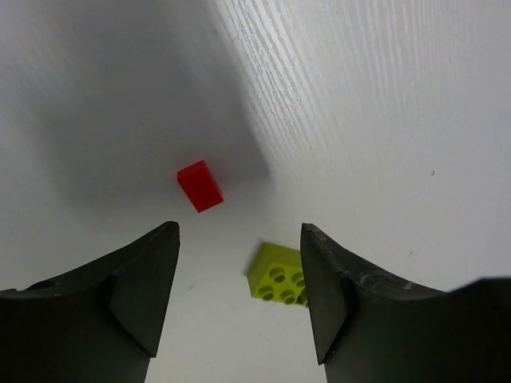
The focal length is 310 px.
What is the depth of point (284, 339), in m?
0.264
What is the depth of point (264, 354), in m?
0.270
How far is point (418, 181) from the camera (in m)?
0.203
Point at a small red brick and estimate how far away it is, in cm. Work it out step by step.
Position in the image: (196, 179)
Edges: (189, 167), (210, 207)
Size in the image = sqrt((210 - 189)^2 + (207 - 167)^2) = 45 px
True size ≈ 2.5 cm
Distance from the camera = focal length * true size / size in the image = 310 * 2.5 / 45 = 17.2 cm
